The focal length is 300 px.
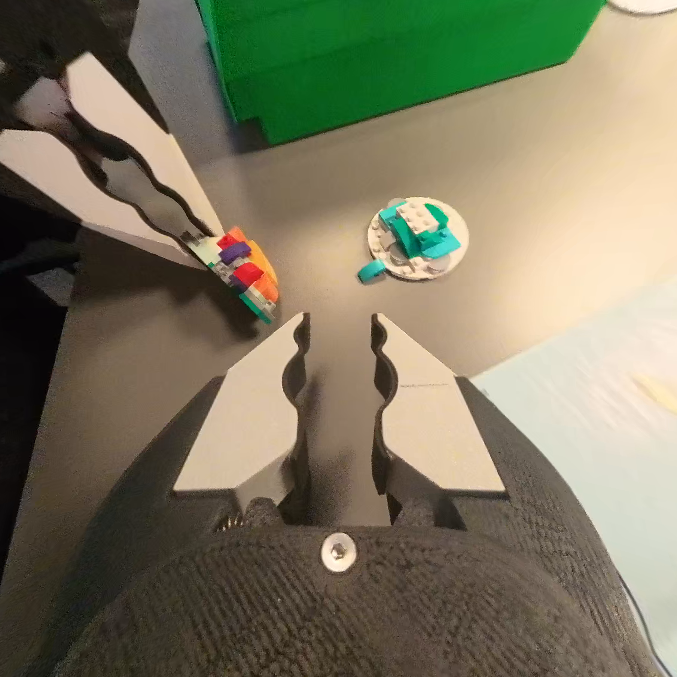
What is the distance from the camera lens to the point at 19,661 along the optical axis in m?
0.133

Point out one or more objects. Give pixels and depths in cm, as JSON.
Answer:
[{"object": "open pale blue instruction booklet", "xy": [585, 430], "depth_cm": 14.3}, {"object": "round white plate build", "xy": [418, 237], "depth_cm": 18.3}, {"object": "green bin", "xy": [371, 54], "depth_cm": 20.3}]

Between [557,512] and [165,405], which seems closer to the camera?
[557,512]

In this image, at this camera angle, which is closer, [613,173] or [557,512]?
[557,512]

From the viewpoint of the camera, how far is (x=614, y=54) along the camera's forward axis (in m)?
0.257

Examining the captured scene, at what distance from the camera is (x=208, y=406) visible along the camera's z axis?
8.4 cm

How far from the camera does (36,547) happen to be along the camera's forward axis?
14.9cm

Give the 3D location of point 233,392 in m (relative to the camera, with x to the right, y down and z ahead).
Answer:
(-0.031, 0.016, 0.088)

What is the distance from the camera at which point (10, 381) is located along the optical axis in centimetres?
18.0

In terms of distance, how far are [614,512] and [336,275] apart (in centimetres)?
18.0

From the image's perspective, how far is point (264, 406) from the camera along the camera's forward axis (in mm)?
83

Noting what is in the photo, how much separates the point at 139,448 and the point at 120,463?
12 millimetres

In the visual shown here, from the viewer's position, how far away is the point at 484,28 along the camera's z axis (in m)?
0.211

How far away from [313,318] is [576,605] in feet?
0.523

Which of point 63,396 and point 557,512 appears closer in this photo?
point 557,512

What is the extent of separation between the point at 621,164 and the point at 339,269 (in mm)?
213

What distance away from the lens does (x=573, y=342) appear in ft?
0.545

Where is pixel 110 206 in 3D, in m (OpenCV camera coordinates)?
(-0.121, -0.070, 0.162)
